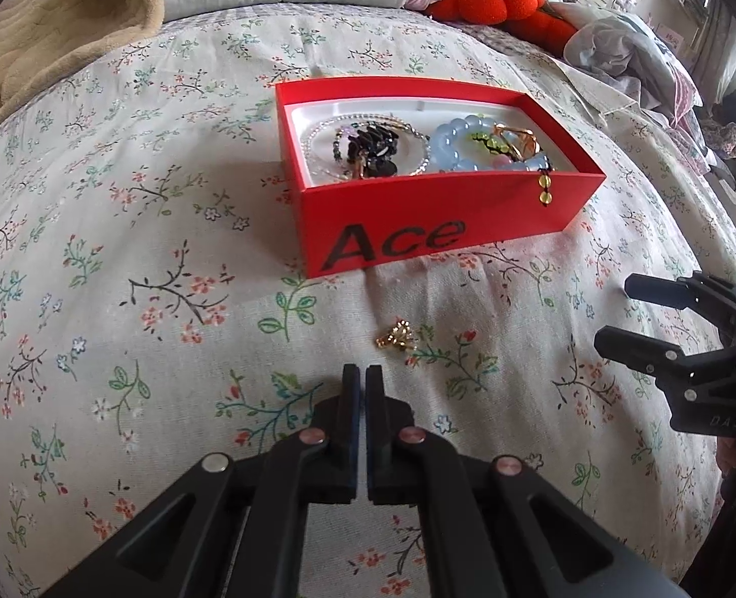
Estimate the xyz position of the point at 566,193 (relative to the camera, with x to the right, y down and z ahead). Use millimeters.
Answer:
(111, -58, 141)

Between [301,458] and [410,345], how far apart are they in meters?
0.080

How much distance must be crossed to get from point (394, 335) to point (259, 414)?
6.7 centimetres

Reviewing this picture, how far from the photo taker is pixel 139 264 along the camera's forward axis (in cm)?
12.6

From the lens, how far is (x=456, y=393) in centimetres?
12.9

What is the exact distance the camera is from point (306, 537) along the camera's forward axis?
90 millimetres

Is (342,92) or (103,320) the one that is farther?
(342,92)

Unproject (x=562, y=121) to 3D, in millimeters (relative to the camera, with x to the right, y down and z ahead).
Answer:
(246, -222, 289)

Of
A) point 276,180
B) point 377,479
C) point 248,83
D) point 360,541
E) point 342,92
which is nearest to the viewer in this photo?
point 377,479

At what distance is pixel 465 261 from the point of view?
15.5 centimetres

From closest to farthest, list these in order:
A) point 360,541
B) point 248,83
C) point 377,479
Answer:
1. point 377,479
2. point 360,541
3. point 248,83

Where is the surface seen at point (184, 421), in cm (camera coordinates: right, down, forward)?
(-7.4, 5.0, 10.4)

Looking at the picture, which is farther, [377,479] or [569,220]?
[569,220]

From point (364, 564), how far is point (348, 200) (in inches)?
5.34

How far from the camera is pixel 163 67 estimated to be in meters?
0.226

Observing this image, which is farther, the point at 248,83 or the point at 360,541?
the point at 248,83

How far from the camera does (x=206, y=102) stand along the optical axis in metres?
0.233

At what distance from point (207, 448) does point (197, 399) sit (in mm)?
20

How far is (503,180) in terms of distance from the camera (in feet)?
0.386

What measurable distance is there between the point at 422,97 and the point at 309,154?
8.7cm

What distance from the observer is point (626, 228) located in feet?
0.689

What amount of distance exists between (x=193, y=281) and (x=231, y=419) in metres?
0.067

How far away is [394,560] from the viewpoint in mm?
88
